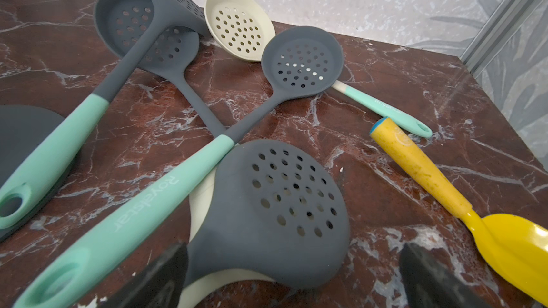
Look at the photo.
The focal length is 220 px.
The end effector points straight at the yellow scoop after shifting 18 centimeters to the right and 7 centimeters down.
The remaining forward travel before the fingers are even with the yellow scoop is 4 centimeters.
